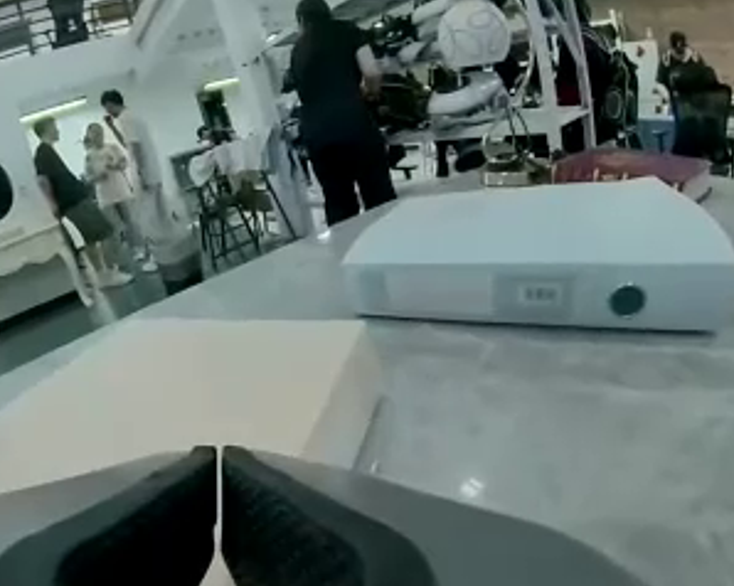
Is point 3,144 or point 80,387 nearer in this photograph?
point 80,387

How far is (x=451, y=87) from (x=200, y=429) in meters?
1.955

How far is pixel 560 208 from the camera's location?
0.397 meters

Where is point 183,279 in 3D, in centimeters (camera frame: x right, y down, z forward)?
(-124.2, -8.4, 233.6)

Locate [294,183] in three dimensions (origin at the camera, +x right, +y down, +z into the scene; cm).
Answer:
(-53.1, -85.6, 280.3)

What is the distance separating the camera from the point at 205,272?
267.6cm

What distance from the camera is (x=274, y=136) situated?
72.22 inches

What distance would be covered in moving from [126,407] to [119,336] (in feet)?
0.391

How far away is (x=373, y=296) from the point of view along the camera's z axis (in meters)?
0.364

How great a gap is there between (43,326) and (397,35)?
317.3cm

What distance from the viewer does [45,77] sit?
2.819m

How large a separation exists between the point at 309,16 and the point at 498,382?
185.1 cm

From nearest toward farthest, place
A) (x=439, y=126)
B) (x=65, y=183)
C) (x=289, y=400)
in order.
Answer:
1. (x=289, y=400)
2. (x=439, y=126)
3. (x=65, y=183)

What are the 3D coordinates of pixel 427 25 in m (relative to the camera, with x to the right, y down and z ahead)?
(0.369, -1.228, 1.597)

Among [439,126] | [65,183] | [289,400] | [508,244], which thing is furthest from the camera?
[65,183]

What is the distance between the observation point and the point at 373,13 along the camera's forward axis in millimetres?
2271

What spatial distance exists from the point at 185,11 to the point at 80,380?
4043mm

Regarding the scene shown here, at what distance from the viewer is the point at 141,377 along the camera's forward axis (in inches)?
9.13

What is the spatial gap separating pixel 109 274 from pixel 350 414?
131.92 inches

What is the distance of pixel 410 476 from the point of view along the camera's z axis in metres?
0.216

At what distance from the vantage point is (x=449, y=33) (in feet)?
2.044
